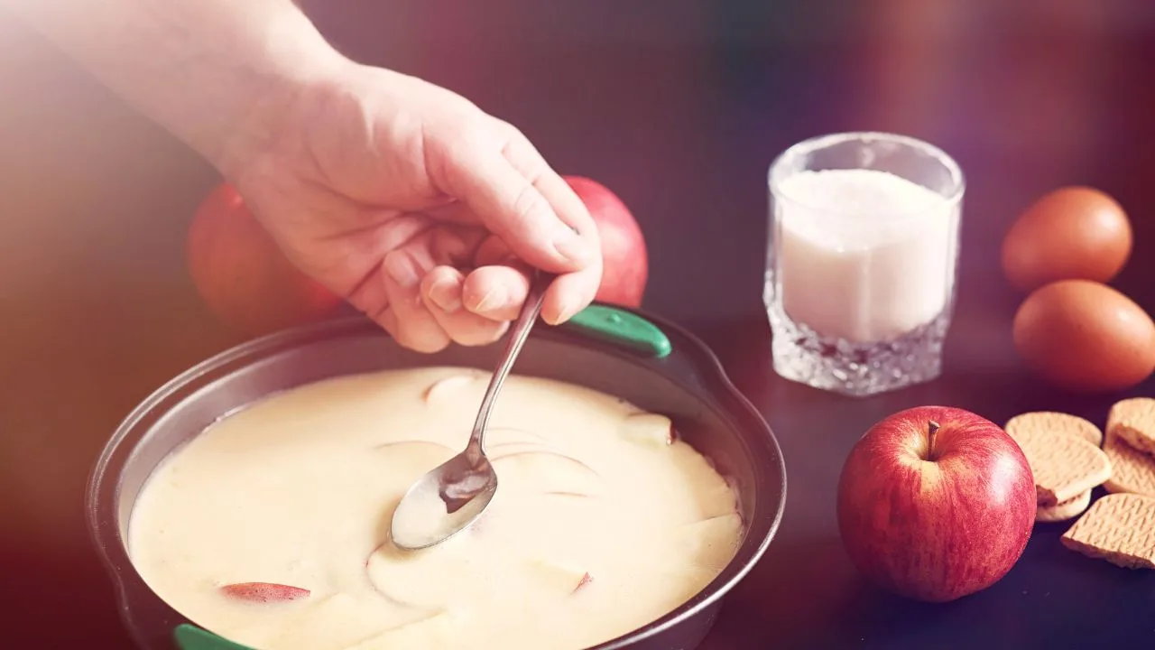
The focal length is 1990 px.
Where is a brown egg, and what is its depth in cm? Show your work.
Position in the image: (1067, 239)
Opposite edges: (1002, 259), (1130, 222)
Size in the image = sqrt((1130 - 1002)**2 + (259 - 222)**2) = 133 px
Actual size ~ 5.7 cm
Depth = focal length * actual size / size in the image = 1990 * 5.7 / 133 = 85.3 cm
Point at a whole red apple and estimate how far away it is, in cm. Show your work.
Position in the image: (935, 503)
Opposite edges: (840, 529), (1034, 478)
Size in the image = sqrt((1034 - 840)**2 + (529 - 478)**2) = 201 px
Actual size ~ 6.9 cm
Depth = focal length * actual size / size in the image = 1990 * 6.9 / 201 = 68.3 cm
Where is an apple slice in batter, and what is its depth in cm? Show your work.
Position in the image: (263, 592)
Opposite edges: (221, 590), (310, 592)
Size in the image = sqrt((310 - 221)**2 + (592 - 590)**2) = 89 px
Actual size ~ 3.0 cm
Depth = focal length * actual size / size in the image = 1990 * 3.0 / 89 = 67.1 cm
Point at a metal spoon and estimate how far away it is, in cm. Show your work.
Position in the image: (471, 465)
Opposite edges: (419, 548), (552, 275)
Size in the image = sqrt((552 - 419)**2 + (548 - 275)**2) = 304 px
Actual size ~ 10.8 cm
Depth = focal length * actual size / size in the image = 1990 * 10.8 / 304 = 70.7 cm
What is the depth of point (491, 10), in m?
0.913
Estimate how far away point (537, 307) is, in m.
0.742
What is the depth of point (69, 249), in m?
0.942
